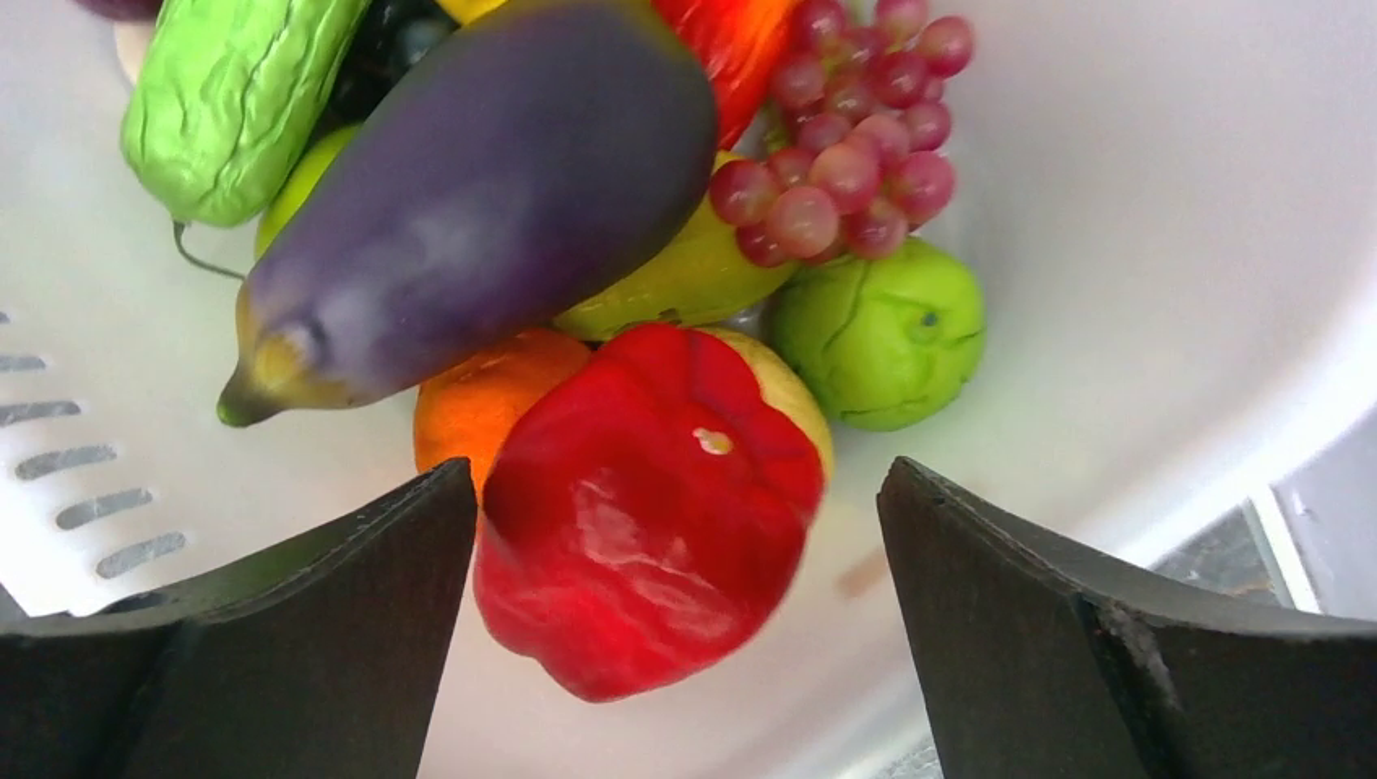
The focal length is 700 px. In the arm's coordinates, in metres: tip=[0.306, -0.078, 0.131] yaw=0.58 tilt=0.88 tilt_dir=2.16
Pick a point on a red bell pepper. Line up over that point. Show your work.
Red bell pepper: pixel (651, 490)
Spot straight below the gripper: (677, 470)
Gap right in the picture ≈ -0.005 m
Gap up in the picture ≈ -0.002 m
Picture right, in the arm's axes = (cos(yaw), sin(yaw)) = (cos(0.58), sin(0.58)) = (0.836, 0.548)
Picture up, in the arm's axes = (-sin(yaw), cos(yaw)) = (-0.548, 0.836)
Move = gap right × picture right + gap up × picture up = -0.005 × (0.836, 0.548) + (-0.002) × (-0.548, 0.836) = (-0.003, -0.004) m
New position = tip + move = (0.306, -0.078) + (-0.003, -0.004) = (0.303, -0.082) m
Distance to move = √((-0.003)² + (-0.004)²) = 0.005 m
Lined up already (within 0.02 m)? 0.005 < 0.02, so yes
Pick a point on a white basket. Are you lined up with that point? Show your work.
White basket: pixel (1160, 219)
Spot straight below the gripper: (677, 470)
Gap right in the picture ≈ 0.122 m
Gap up in the picture ≈ 0.060 m
Picture right, in the arm's axes = (cos(yaw), sin(yaw)) = (cos(0.58), sin(0.58)) = (0.836, 0.548)
Picture up, in the arm's axes = (-sin(yaw), cos(yaw)) = (-0.548, 0.836)
Move = gap right × picture right + gap up × picture up = 0.122 × (0.836, 0.548) + 0.060 × (-0.548, 0.836) = (0.069, 0.117) m
New position = tip + move = (0.306, -0.078) + (0.069, 0.117) = (0.375, 0.039) m
Distance to move = √(0.069² + 0.117²) = 0.136 m
Lined up (within 0.02 m)? 0.136 ≥ 0.02, so no
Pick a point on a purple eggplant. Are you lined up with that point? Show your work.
Purple eggplant: pixel (513, 182)
Spot straight below the gripper: (677, 470)
Gap right in the picture ≈ -0.036 m
Gap up in the picture ≈ 0.063 m
Picture right, in the arm's axes = (cos(yaw), sin(yaw)) = (cos(0.58), sin(0.58)) = (0.836, 0.548)
Picture up, in the arm's axes = (-sin(yaw), cos(yaw)) = (-0.548, 0.836)
Move = gap right × picture right + gap up × picture up = -0.036 × (0.836, 0.548) + 0.063 × (-0.548, 0.836) = (-0.065, 0.033) m
New position = tip + move = (0.306, -0.078) + (-0.065, 0.033) = (0.241, -0.045) m
Distance to move = √((-0.065)² + 0.033²) = 0.073 m
Lined up (within 0.02 m)? 0.073 ≥ 0.02, so no
